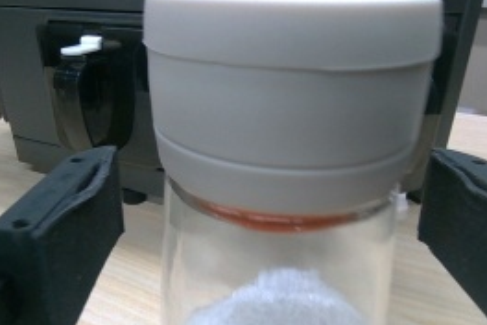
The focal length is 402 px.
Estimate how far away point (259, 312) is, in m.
0.084
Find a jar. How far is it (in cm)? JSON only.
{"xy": [288, 148], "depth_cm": 6.7}
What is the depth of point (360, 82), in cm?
6.3
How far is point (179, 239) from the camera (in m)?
0.088
